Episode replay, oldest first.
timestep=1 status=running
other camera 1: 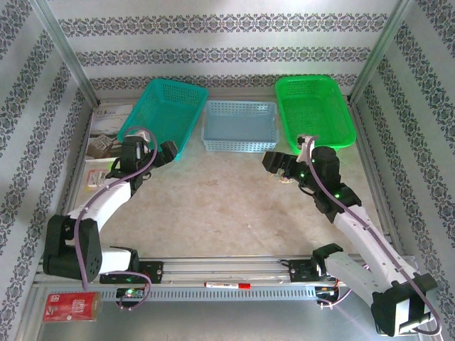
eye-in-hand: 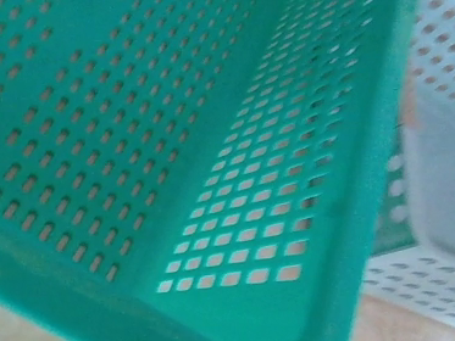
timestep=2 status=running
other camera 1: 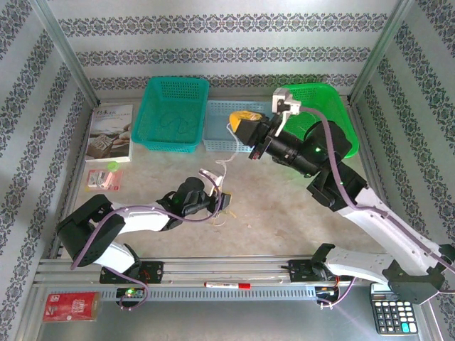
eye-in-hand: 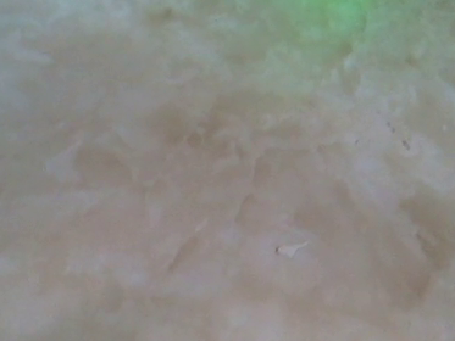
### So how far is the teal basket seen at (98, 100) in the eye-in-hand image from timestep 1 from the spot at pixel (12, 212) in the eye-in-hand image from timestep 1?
7.5 cm.

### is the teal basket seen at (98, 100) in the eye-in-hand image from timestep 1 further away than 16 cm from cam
Yes.

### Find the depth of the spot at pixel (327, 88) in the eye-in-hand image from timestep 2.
28.9 cm.

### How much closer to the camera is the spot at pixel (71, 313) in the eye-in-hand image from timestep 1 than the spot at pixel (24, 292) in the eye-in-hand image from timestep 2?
5.7 cm.

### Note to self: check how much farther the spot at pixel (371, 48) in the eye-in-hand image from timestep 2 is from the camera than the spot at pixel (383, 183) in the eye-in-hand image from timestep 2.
7.4 cm.

